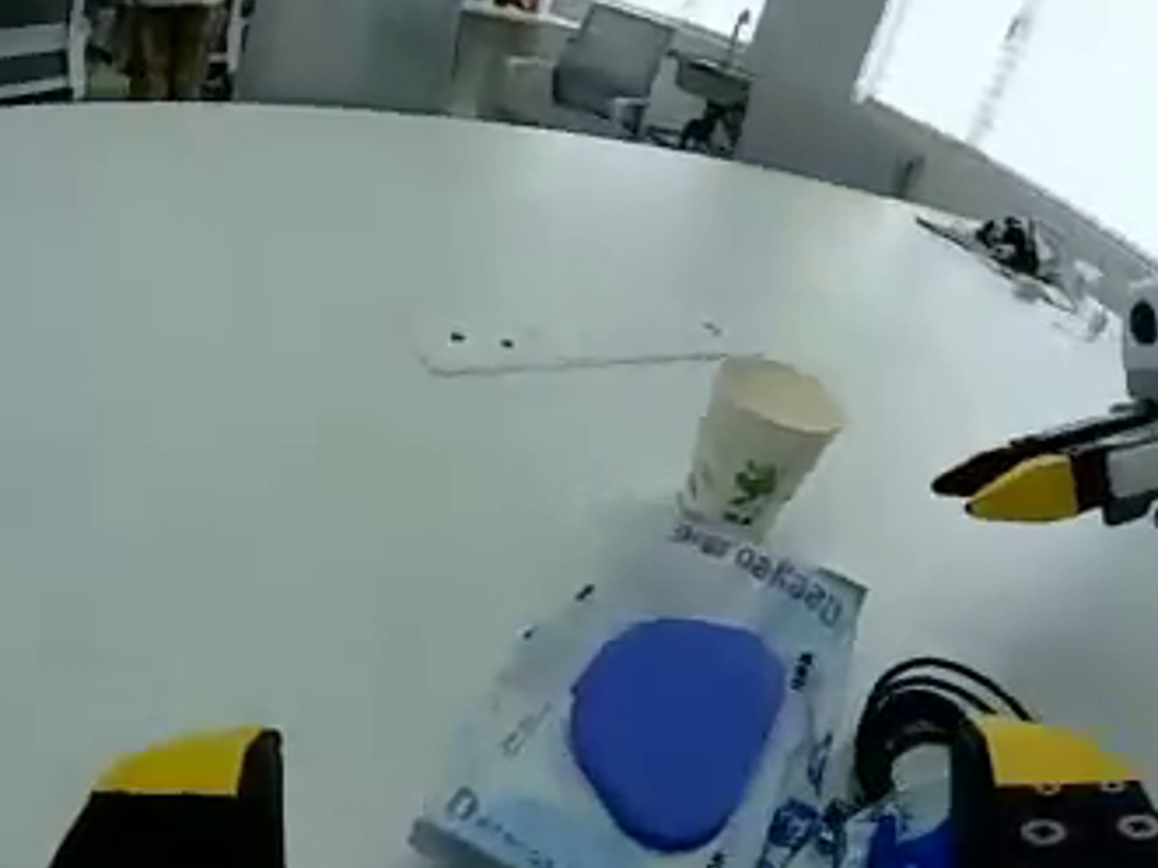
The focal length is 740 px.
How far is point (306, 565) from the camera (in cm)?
28.0
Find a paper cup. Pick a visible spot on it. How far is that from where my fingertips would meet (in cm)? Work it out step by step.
Where the fingertips would meet: pixel (604, 694), depth ≈ 12.4 cm
Paper cup: pixel (771, 418), depth ≈ 33.7 cm
Ahead = object depth − fingertip depth = 33.7 − 12.4 = 21.3 cm
Right of the fingertips ≈ 7.3 cm
Down from the fingertips ≈ -4.6 cm
Distance = √(ahead² + right² + down²) = √(21.3² + 7.3² + (-4.6)²) = 23.0 cm
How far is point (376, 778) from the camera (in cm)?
21.5
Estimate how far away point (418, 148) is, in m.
0.782
